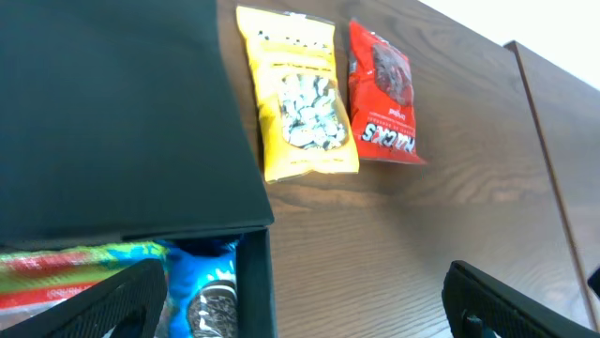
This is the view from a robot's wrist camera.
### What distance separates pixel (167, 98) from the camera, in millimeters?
210 millimeters or so.

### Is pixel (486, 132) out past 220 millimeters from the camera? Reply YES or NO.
YES

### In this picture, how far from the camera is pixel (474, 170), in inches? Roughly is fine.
About 19 inches from the camera.

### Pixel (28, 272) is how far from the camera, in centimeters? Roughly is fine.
16 centimeters from the camera.

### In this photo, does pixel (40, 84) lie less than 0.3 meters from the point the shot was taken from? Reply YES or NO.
YES

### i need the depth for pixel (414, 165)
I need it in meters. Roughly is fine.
Close to 0.40 meters.

